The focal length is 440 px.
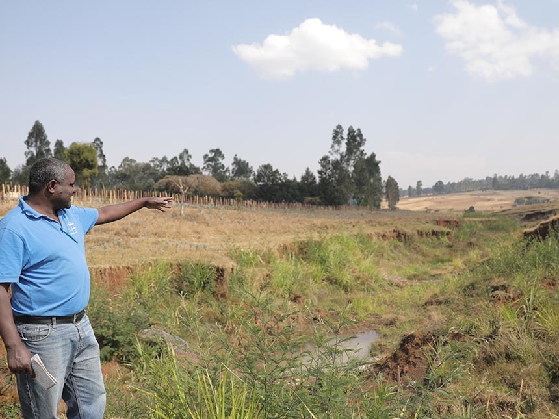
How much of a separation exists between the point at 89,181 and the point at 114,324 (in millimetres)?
33990

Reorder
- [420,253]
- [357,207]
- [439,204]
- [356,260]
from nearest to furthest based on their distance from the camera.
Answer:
[356,260]
[420,253]
[357,207]
[439,204]

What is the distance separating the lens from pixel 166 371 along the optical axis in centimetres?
332

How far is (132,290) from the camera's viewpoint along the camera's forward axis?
7403 millimetres

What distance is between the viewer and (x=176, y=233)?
1361 centimetres

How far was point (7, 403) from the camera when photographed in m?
4.56

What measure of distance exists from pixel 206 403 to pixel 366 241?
13.7 meters

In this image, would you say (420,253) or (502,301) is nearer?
(502,301)

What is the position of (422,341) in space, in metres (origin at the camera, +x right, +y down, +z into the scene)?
(1.91, 1.76, 5.91)

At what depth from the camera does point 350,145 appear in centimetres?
5453

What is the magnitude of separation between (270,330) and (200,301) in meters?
5.20

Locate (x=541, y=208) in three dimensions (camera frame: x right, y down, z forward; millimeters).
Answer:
(21393, -110, 35746)

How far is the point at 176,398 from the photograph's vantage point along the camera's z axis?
2866mm

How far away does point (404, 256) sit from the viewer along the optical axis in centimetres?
1687

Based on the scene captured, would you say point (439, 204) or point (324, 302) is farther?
point (439, 204)

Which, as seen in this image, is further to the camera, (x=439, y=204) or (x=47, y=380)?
(x=439, y=204)

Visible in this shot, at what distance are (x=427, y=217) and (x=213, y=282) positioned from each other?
2514 cm

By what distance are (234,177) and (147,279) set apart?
7199cm

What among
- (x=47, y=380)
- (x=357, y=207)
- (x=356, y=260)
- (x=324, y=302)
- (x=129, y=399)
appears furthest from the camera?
(x=357, y=207)

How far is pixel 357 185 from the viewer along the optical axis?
5318 cm

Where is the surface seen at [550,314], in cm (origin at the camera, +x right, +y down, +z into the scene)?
(351, 135, 570)

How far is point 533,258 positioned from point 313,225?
11.9 metres

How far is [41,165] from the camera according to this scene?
236cm
